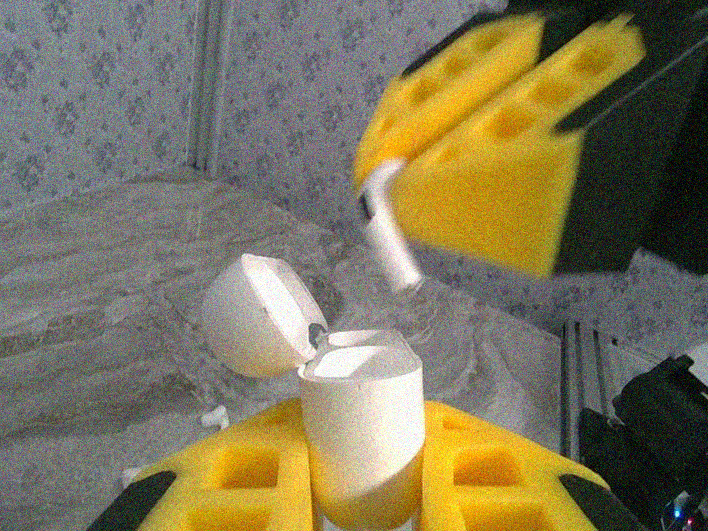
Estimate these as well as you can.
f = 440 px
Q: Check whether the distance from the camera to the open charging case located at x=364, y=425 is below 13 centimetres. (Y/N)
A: Y
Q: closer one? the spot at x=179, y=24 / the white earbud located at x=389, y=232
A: The white earbud located at x=389, y=232
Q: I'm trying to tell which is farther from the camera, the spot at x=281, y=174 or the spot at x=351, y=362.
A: The spot at x=281, y=174
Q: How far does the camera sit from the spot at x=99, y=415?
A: 34.9 centimetres
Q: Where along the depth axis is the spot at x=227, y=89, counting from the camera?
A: 80.0 centimetres
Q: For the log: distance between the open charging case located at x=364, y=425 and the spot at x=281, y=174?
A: 79.8 centimetres
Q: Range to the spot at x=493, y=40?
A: 11.0 centimetres
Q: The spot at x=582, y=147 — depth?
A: 8.0 centimetres
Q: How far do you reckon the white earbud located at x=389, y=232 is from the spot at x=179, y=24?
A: 77.8 centimetres
